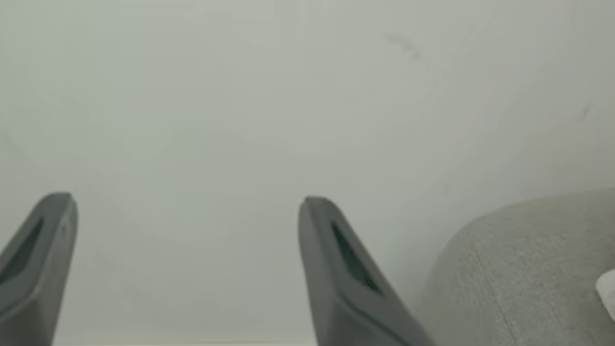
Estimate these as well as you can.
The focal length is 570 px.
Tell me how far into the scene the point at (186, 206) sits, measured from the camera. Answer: 63.2 cm.
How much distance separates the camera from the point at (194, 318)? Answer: 70.8 cm.
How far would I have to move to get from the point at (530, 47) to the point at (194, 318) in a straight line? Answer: 48.4 cm.
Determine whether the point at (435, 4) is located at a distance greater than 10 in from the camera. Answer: Yes.
